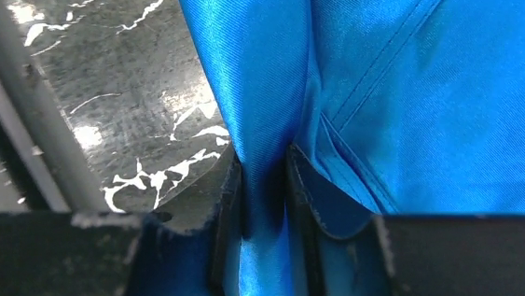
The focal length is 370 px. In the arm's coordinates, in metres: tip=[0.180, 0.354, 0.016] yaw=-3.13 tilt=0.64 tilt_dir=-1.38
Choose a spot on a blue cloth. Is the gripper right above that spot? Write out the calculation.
Blue cloth: at (374, 17)
Going straight down, the gripper lands at: (265, 150)
Error right in the picture: about 0.041 m
Error up in the picture: about 0.053 m
Picture right, in the arm's axes = (cos(yaw), sin(yaw)) = (cos(-3.13), sin(-3.13)) = (-1.000, -0.012)
Picture up, in the arm's axes = (-sin(yaw), cos(yaw)) = (0.012, -1.000)
Move = error right * picture right + error up * picture up = 0.041 * (-1.000, -0.012) + 0.053 * (0.012, -1.000) = (-0.040, -0.053) m
Goal = tip + move = (0.180, 0.354) + (-0.040, -0.053) = (0.140, 0.301) m
Distance to move = sqrt((-0.040)^2 + (-0.053)^2) = 0.066 m
Lined up (within 0.02 m)? 0.066 >= 0.02, so no
